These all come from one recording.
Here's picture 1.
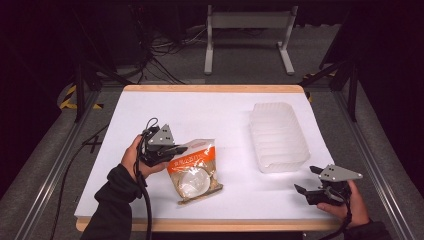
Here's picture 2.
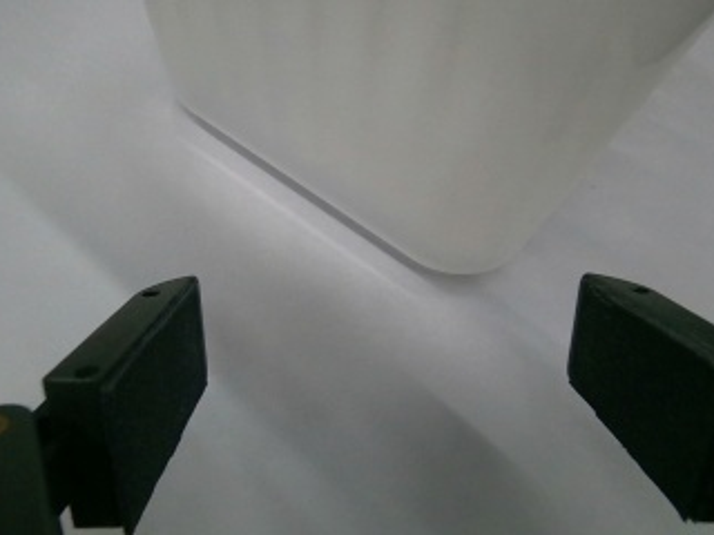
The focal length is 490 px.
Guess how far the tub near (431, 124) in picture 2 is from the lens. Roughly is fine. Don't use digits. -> Ten centimetres
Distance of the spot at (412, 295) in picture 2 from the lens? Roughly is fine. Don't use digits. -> Fourteen centimetres
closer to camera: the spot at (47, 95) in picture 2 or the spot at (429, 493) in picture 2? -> The spot at (429, 493) in picture 2
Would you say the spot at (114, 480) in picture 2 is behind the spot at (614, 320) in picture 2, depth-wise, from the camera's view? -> Nope
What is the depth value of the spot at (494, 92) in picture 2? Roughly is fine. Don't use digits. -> Nine centimetres
